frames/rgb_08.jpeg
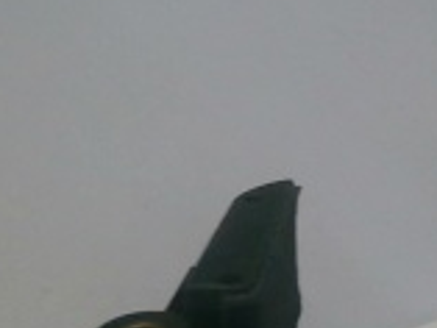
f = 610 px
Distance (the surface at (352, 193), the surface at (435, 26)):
15.8cm
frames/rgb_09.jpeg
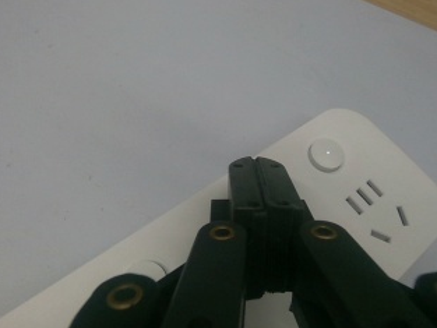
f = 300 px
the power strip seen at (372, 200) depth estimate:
11.8cm
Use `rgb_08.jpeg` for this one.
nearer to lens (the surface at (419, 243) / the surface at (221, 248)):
The surface at (221, 248)
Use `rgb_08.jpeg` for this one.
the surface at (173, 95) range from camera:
34.5cm
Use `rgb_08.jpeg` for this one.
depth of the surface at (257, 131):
32.2cm
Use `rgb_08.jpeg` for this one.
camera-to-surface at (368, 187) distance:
29.1cm
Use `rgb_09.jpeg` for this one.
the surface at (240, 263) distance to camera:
6.2cm
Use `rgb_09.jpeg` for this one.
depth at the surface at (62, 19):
17.9cm
